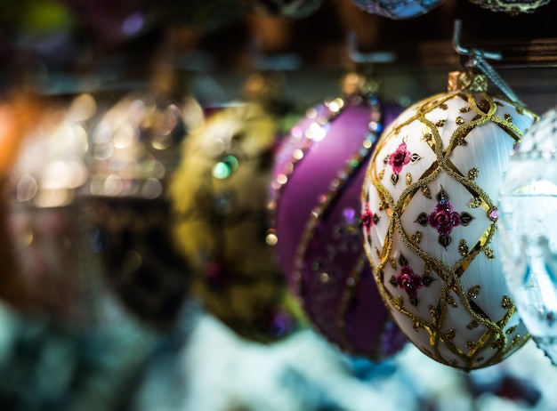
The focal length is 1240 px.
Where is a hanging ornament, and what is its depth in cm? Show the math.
Location: (447, 223)
Edge pixels: (449, 76), (449, 365)
Size in pixels = 365 − 76 = 289 px
Real size ≈ 10.4 cm
Depth = focal length × real size / size in pixels = 1240 × 10.4 / 289 = 44.6 cm
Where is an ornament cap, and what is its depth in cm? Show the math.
Location: (359, 84)
Edge pixels: (342, 83), (380, 87)
Size in pixels = √((380 − 342)² + (87 − 83)²) = 38 px
Real size ≈ 1.7 cm
Depth = focal length × real size / size in pixels = 1240 × 1.7 / 38 = 55.5 cm
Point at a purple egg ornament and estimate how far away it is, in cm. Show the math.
Location: (331, 221)
Edge pixels: (323, 104), (344, 350)
Size in pixels = √((344 − 323)² + (350 − 104)²) = 247 px
Real size ≈ 10.3 cm
Depth = focal length × real size / size in pixels = 1240 × 10.3 / 247 = 51.7 cm
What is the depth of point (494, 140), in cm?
44.5
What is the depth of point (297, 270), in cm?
52.8
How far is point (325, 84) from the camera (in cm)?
63.8
